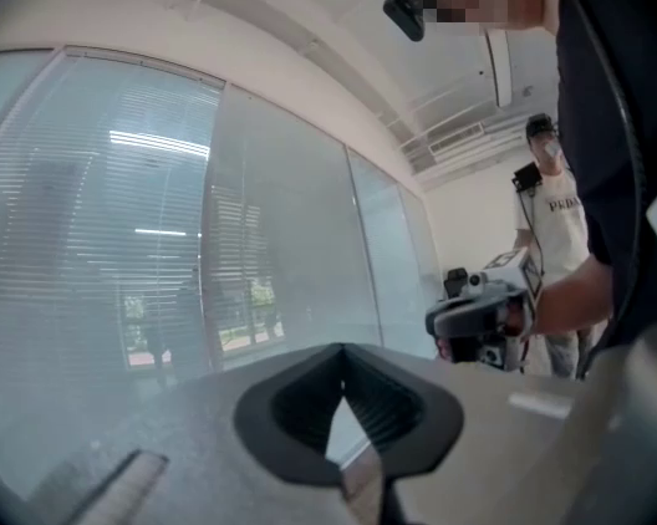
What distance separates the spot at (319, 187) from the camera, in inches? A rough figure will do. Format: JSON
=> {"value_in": 44}
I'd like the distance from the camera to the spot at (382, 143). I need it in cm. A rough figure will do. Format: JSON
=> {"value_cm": 203}
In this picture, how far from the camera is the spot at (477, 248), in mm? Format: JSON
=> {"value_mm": 2317}
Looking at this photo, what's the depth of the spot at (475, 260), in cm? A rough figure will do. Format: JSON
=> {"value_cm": 233}
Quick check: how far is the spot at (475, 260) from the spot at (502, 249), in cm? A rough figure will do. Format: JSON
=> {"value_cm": 41}
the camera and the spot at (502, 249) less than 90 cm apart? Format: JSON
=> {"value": false}
